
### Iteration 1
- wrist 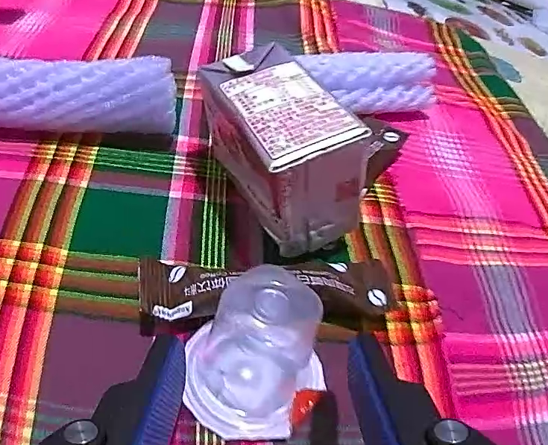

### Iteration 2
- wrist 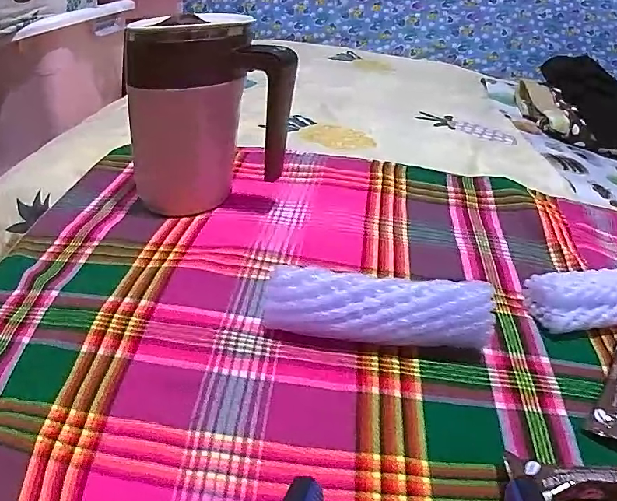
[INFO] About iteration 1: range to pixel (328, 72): 23.0 cm
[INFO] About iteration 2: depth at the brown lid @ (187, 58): 27.4 cm
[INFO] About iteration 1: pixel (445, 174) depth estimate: 23.8 cm
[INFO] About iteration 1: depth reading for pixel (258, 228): 18.5 cm
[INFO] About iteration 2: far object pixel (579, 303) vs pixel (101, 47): Pixel (101, 47)
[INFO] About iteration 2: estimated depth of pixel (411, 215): 35.4 cm
